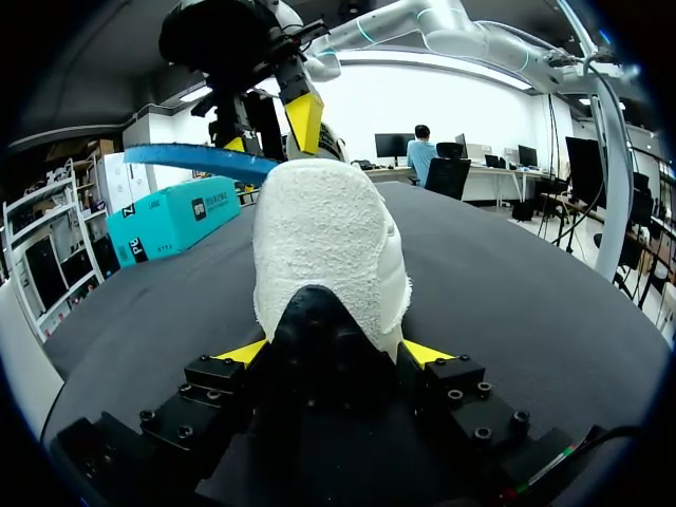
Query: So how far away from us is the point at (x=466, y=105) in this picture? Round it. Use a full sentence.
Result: The point at (x=466, y=105) is at a depth of 256 cm.
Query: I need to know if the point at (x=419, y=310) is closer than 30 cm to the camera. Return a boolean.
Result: True
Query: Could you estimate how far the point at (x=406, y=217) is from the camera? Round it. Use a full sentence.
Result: The depth at the point at (x=406, y=217) is 42 cm.
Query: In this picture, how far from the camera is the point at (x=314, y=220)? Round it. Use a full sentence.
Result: The camera is separated from the point at (x=314, y=220) by 8 cm.
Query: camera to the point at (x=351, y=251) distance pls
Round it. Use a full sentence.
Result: The point at (x=351, y=251) is at a depth of 8 cm.
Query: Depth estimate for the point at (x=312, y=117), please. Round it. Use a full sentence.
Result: In camera coordinates, the point at (x=312, y=117) has a depth of 12 cm.
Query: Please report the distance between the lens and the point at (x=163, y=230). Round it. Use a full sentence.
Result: The camera is separated from the point at (x=163, y=230) by 39 cm.
